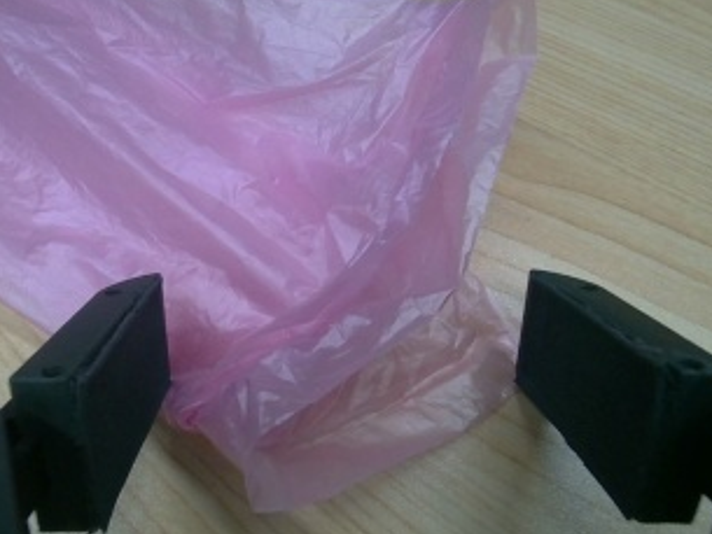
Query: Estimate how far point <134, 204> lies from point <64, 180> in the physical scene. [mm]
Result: 30 mm.
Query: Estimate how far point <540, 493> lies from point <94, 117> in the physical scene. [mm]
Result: 132 mm.
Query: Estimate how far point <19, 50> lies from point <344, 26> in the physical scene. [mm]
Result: 89 mm.
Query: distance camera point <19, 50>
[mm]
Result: 130 mm.
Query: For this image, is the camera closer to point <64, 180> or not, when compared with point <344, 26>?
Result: Yes.
